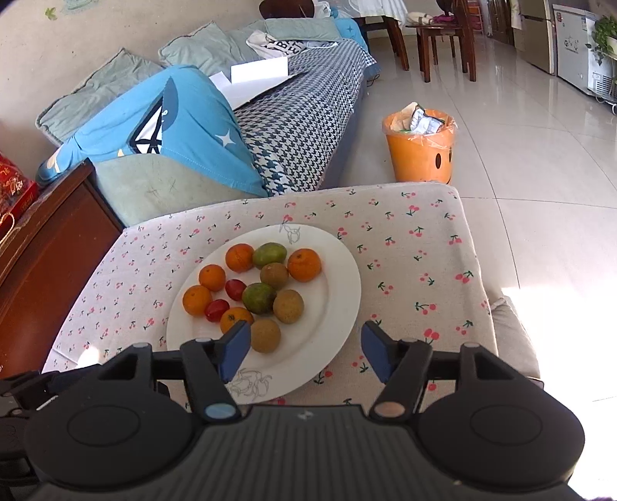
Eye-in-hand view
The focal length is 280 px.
Of the orange waste bin @ x=420, y=150 and the blue cushion @ x=169, y=131, the one farther from the camera is the orange waste bin.
Of the point at x=284, y=116 and the white plate @ x=339, y=278, the one farther from the camera is the point at x=284, y=116.
Of the point at x=427, y=31 and the point at x=142, y=156, the one farther from the camera is the point at x=427, y=31.
Of the point at x=243, y=96 and the point at x=504, y=241, the one farther from the camera is the point at x=243, y=96.
Of the point at x=74, y=145 and the point at x=414, y=74, the one farther from the camera is the point at x=414, y=74.
distance from the point at x=243, y=96 to the point at x=284, y=116 is roughly 27.3 cm
Going straight from the orange waste bin @ x=420, y=150 to the white plate @ x=339, y=278 covers 52.3 cm.
